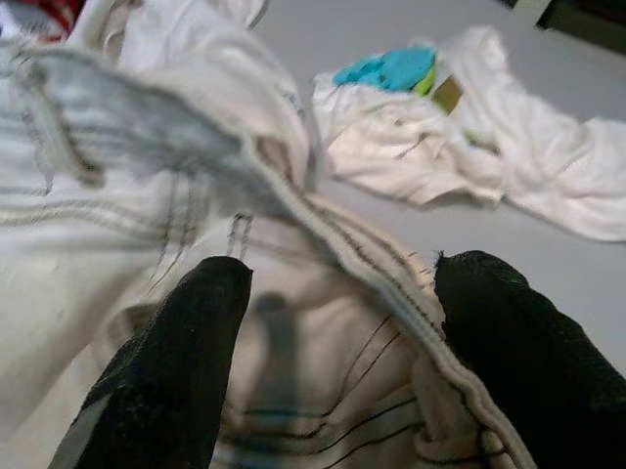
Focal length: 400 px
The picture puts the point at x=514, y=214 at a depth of 30.9cm.
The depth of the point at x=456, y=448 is 6.9cm.
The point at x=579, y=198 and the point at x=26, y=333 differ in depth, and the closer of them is the point at x=26, y=333.
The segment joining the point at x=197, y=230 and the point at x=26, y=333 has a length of 5.8cm.
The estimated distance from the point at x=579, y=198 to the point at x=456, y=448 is 32.0cm.
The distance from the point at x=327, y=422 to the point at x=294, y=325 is 3.1cm.
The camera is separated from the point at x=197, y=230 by 14.1cm.
